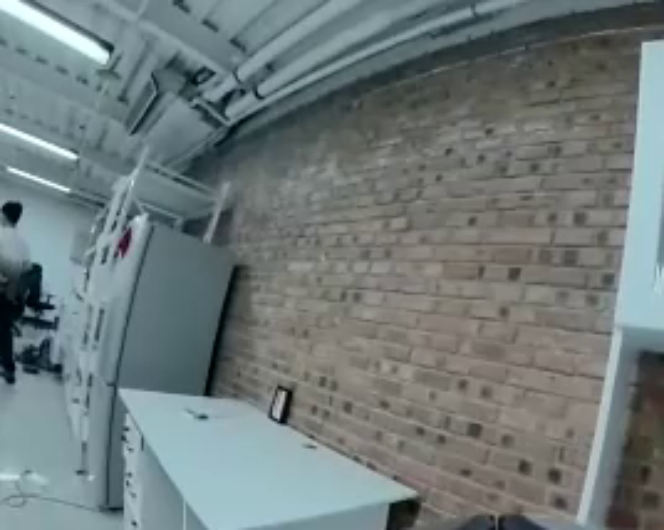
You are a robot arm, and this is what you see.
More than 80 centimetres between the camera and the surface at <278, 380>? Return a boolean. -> true
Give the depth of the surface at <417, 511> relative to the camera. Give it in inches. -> roughly 37 inches
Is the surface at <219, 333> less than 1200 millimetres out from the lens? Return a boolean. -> false
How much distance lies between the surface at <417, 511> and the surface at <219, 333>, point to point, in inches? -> roughly 64 inches
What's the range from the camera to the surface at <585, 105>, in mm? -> roughly 937 millimetres
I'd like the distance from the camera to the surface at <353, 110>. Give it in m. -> roughly 1.93 metres
